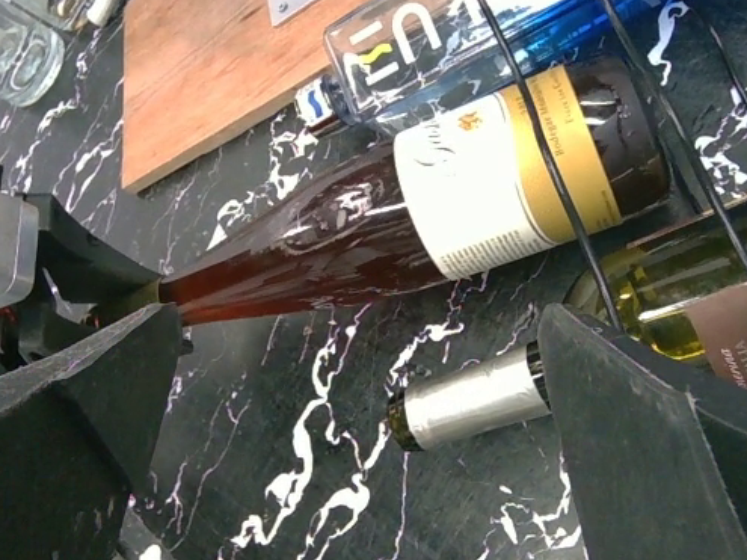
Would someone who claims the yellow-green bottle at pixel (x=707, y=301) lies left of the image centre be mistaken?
yes
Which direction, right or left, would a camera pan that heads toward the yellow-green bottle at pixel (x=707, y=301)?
right
